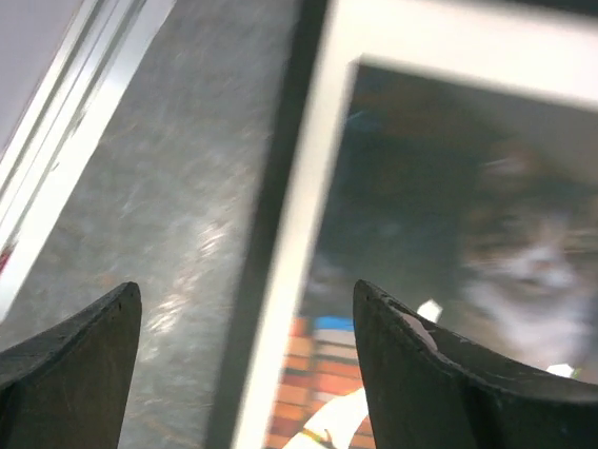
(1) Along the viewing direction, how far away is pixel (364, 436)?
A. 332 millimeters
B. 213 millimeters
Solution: A
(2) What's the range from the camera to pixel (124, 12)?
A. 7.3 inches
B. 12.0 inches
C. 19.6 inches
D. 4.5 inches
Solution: B
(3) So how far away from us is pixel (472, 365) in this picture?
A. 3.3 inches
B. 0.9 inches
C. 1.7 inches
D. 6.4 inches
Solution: A
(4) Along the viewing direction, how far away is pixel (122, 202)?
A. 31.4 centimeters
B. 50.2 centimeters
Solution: A
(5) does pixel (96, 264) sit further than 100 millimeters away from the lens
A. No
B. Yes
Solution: B
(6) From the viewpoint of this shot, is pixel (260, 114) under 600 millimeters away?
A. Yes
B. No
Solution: A
